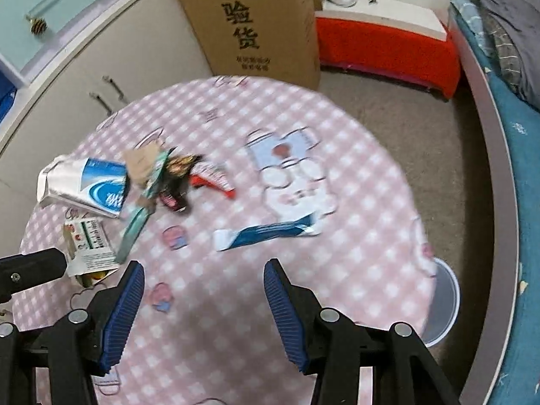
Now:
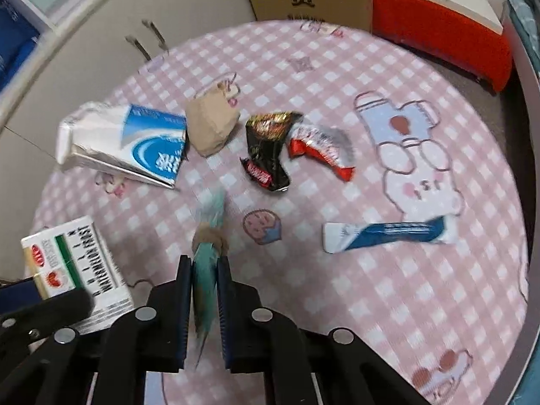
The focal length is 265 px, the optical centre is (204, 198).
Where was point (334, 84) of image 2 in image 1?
[233, 127]
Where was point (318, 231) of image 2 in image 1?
[211, 237]
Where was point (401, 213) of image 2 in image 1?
[276, 217]
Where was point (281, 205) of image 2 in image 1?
[188, 221]
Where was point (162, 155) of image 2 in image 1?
[110, 194]
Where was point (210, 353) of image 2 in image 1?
[142, 331]
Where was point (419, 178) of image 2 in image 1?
[294, 189]
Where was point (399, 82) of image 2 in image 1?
[286, 116]
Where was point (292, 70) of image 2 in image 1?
[203, 121]
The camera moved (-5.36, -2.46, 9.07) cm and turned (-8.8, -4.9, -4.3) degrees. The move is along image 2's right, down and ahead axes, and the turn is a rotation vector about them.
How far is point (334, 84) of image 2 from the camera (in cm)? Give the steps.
In image 1: (233, 127)
Lens distortion: too large to triangulate
Depth by eye ≈ 21.4 cm
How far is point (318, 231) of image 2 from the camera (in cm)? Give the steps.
In image 1: (211, 237)
Lens distortion: too large to triangulate
Depth by eye ≈ 18.0 cm
